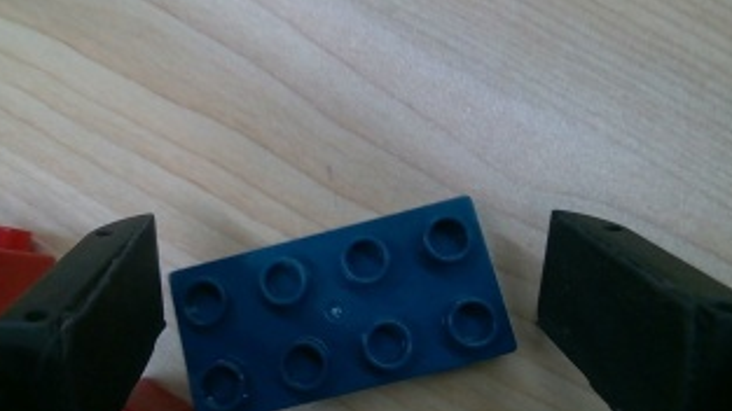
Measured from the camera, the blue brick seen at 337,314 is 0.098 meters away.
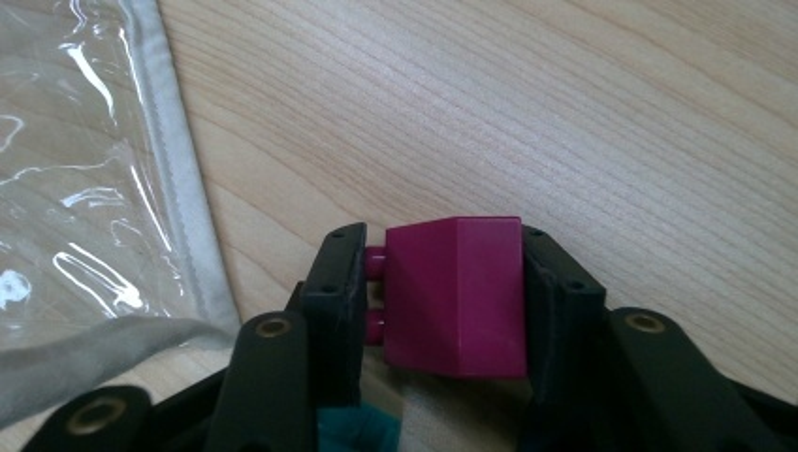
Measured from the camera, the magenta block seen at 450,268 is 0.077 meters away.
